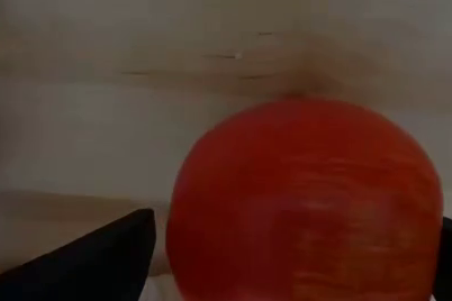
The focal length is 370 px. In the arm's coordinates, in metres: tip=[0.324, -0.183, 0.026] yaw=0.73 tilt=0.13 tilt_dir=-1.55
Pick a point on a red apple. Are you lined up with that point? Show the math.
Red apple: at (307, 229)
Going straight down, the gripper lands at: (292, 228)
Offset right in the picture ≈ 0.002 m
Offset up in the picture ≈ 0.022 m
Picture right, in the arm's axes = (cos(yaw), sin(yaw)) = (cos(0.73), sin(0.73)) = (0.745, 0.667)
Picture up, in the arm's axes = (-sin(yaw), cos(yaw)) = (-0.667, 0.745)
Move = offset right × picture right + offset up × picture up = 0.002 × (0.745, 0.667) + 0.022 × (-0.667, 0.745) = (-0.013, 0.018) m
New position = tip + move = (0.324, -0.183) + (-0.013, 0.018) = (0.311, -0.165) m
Length of the move = √((-0.013)² + 0.018²) = 0.022 m
Lined up (within 0.02 m)? 0.022 ≥ 0.02, so no
